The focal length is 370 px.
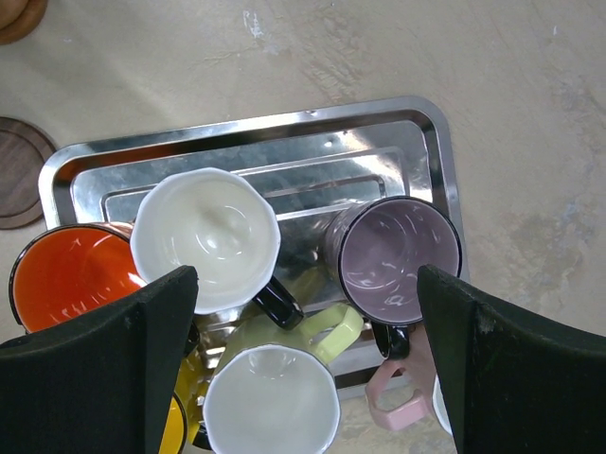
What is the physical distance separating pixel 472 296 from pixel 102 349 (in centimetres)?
9.5

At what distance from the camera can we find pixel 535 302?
0.366 metres

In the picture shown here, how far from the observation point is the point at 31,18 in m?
0.293

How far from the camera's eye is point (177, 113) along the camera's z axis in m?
0.314

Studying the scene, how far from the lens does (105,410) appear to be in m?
0.082

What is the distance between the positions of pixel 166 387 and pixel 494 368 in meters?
0.095

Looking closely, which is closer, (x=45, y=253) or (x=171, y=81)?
(x=45, y=253)

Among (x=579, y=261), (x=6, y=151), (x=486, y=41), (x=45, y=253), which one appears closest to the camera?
(x=45, y=253)

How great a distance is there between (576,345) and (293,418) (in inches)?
9.19

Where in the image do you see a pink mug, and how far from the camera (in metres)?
(408, 413), 0.247 metres

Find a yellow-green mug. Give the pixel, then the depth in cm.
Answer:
[275, 403], 27.7 cm

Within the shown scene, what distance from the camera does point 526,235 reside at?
0.361m

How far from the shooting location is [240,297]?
21.9 centimetres

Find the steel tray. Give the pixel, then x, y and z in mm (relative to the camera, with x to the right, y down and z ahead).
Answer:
[431, 142], at (112, -82, 339)

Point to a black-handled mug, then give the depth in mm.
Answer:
[204, 236], 310 mm

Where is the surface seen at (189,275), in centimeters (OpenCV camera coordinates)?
(-4.5, 1.6, 13.9)

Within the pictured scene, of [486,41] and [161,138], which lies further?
[486,41]

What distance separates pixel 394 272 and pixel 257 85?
0.203 meters

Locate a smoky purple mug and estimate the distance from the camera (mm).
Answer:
(393, 254), 336 mm

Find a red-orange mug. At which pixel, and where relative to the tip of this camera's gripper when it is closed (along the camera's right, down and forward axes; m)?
(62, 279), offset (-0.177, 0.018, 0.115)

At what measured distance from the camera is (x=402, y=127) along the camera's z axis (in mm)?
338

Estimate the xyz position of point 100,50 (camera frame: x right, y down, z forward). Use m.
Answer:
(-0.173, -0.150, 0.304)

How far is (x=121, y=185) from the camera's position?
1.023ft
